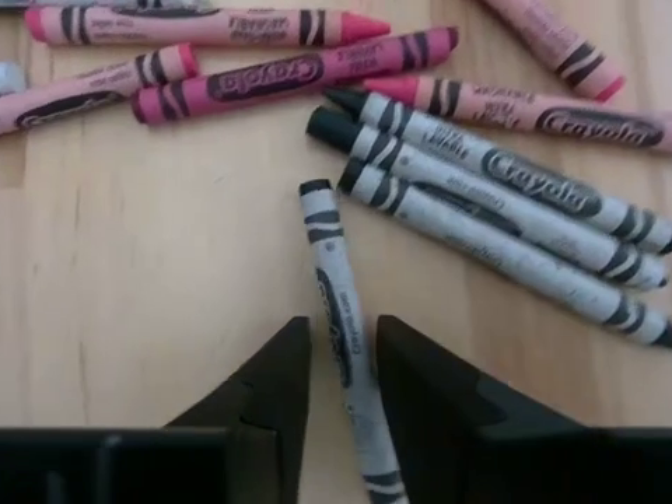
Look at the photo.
1. Approaching the grey crayon at (380,468) to sweep it apart from the pink-tipped crayon at (240,88): come at it from the right or left, in camera terms? Answer in JSON.
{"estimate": "left"}
2. Looking at this photo, which side of the grey crayon at (380,468) holds the pink-tipped crayon at (240,88), right or left? Answer in JSON.
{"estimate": "left"}
